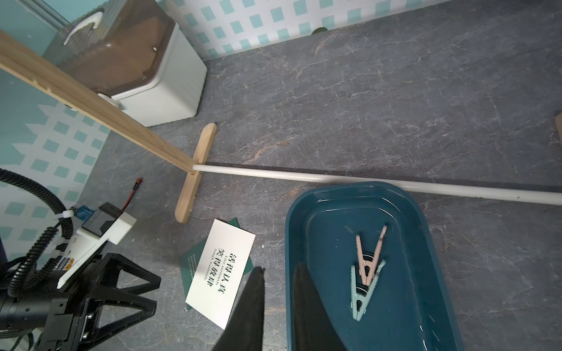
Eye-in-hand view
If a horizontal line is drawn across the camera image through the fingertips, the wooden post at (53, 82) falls above it.
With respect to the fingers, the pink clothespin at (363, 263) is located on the right.
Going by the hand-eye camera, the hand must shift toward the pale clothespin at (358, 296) down.
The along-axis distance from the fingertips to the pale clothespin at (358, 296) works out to 4.0 in.
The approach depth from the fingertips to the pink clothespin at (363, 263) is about 5.0 in.
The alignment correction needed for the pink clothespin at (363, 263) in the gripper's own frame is 4.5 in right and 5.5 in down.
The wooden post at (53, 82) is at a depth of 8.7 in.
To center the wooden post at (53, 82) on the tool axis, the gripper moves 10.2 in left and 2.8 in up.
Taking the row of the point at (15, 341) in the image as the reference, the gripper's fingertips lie above it.
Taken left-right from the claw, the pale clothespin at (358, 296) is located 4.0 in right.
